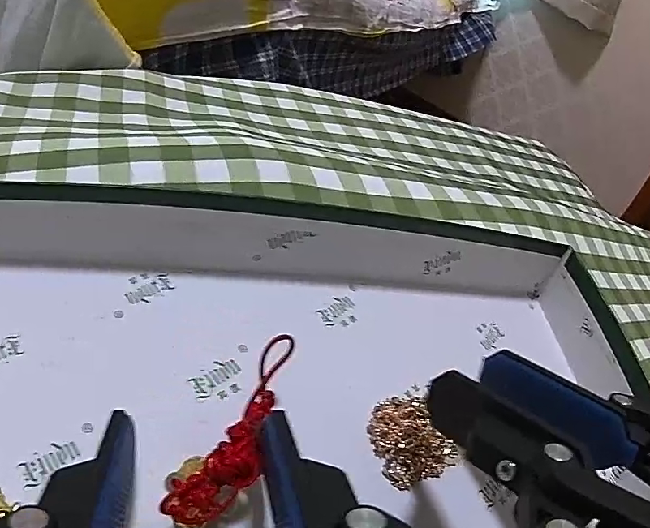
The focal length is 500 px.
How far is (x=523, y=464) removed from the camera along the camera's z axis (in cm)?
10.3

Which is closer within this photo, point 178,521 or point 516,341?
point 178,521

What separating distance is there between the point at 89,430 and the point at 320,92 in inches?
13.51

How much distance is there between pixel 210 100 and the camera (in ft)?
1.07

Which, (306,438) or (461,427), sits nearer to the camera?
(461,427)

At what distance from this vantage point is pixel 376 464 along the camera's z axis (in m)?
0.15

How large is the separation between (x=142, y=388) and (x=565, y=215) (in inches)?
12.41

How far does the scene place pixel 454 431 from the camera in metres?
0.13

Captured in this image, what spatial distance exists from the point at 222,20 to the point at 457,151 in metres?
0.23

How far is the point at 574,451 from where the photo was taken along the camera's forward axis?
0.10 metres

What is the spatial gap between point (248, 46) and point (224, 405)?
0.40 m

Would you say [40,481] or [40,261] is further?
[40,261]

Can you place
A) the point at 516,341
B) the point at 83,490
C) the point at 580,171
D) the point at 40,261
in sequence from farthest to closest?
the point at 580,171
the point at 516,341
the point at 40,261
the point at 83,490

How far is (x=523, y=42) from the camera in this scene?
140.3 cm

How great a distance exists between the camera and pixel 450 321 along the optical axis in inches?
8.54

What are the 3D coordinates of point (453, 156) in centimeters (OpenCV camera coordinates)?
(10.9, -8.8, 40.1)

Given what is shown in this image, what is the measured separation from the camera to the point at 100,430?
12.8 cm

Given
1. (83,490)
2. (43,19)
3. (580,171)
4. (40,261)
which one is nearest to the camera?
(83,490)

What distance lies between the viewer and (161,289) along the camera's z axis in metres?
0.17

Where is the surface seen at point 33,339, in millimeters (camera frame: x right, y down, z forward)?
(-92, 24, 139)

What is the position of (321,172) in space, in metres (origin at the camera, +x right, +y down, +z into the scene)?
(-0.001, -0.045, 0.248)

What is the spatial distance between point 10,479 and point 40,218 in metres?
0.09

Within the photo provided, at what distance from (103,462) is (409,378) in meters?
0.12
